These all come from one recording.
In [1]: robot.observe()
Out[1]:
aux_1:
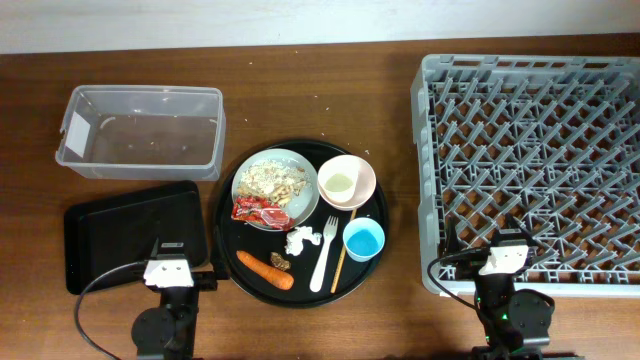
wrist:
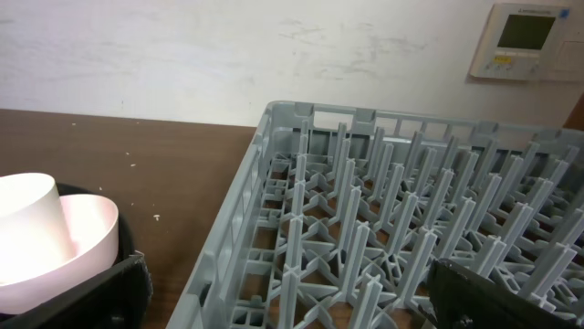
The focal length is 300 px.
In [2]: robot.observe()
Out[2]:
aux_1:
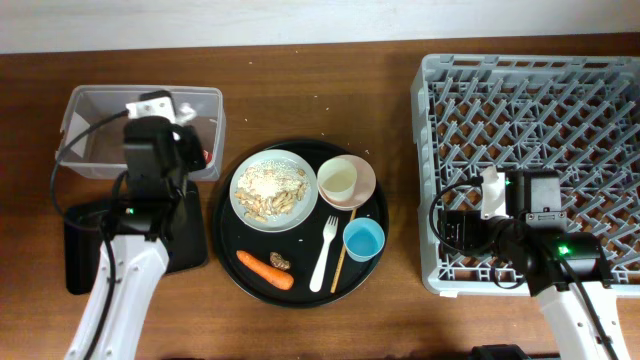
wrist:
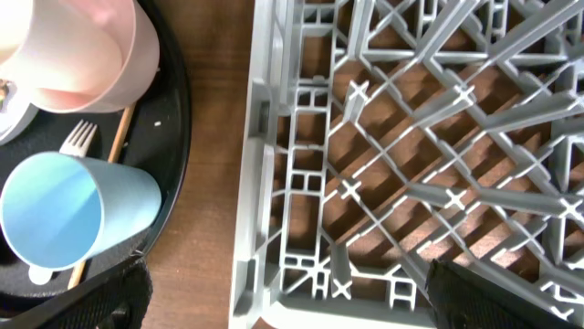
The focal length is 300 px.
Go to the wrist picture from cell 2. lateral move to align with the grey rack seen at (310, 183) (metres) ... 0.017 to the right
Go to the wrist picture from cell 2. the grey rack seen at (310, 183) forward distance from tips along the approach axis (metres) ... 0.147
